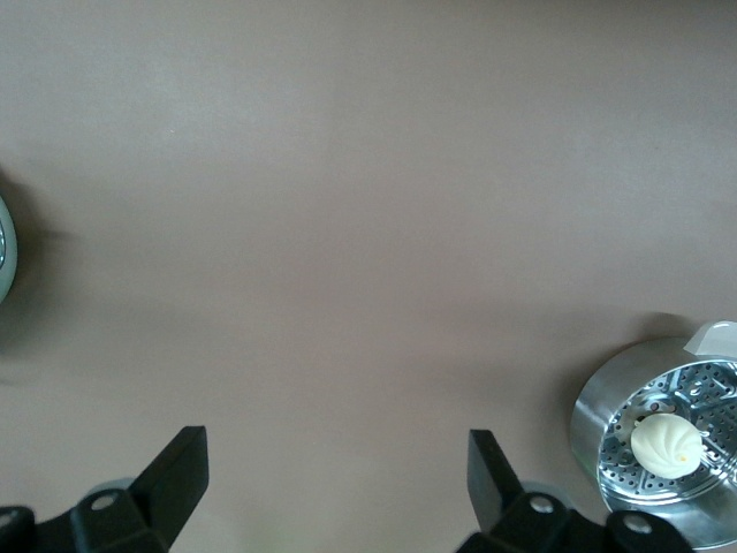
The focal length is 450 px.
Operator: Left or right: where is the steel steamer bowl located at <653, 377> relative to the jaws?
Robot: Right
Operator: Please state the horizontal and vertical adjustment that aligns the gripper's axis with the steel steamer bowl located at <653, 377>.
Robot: 320 mm to the right, then 84 mm down
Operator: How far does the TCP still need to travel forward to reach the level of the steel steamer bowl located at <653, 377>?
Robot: Approx. 305 mm
